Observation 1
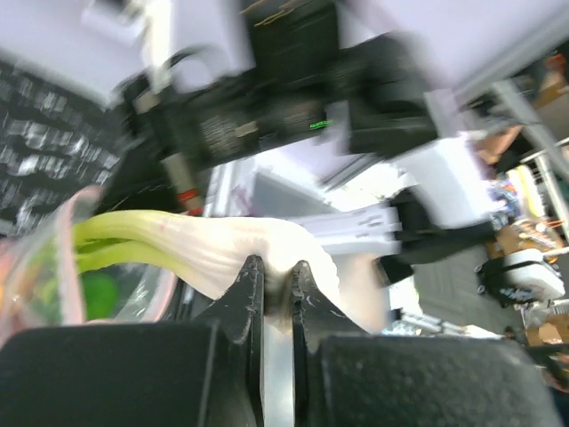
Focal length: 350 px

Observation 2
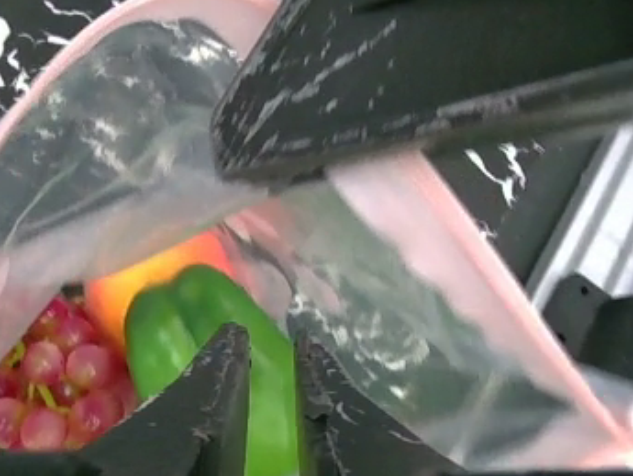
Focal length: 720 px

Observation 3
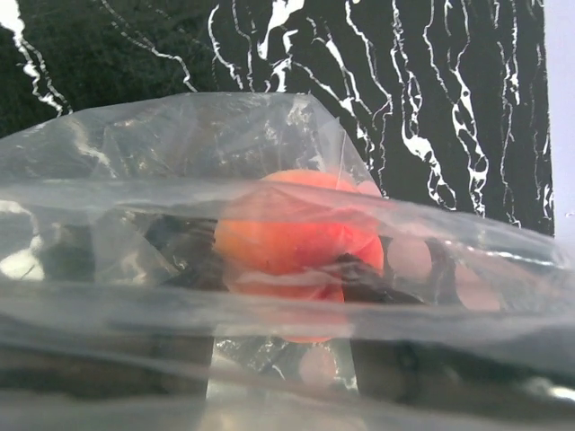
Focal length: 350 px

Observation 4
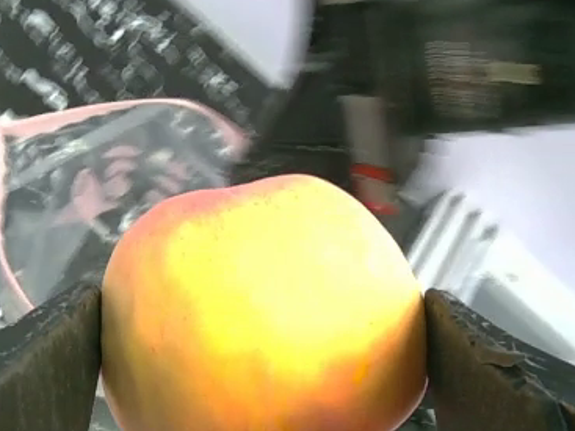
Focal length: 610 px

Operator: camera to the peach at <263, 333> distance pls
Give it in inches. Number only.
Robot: 4.7
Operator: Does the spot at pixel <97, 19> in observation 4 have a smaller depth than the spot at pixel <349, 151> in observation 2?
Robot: no
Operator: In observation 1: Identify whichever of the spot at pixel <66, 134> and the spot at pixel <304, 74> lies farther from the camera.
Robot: spot at pixel <66, 134>
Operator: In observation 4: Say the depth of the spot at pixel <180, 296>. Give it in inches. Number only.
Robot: 4.8
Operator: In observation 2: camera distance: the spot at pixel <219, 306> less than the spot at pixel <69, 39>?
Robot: yes
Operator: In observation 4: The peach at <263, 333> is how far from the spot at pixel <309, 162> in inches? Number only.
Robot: 6.7
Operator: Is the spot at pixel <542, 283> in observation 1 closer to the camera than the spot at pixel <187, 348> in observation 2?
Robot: no
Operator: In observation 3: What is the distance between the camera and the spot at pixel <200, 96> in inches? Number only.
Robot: 7.0
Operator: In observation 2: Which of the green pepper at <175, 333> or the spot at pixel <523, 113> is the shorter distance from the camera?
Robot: spot at pixel <523, 113>
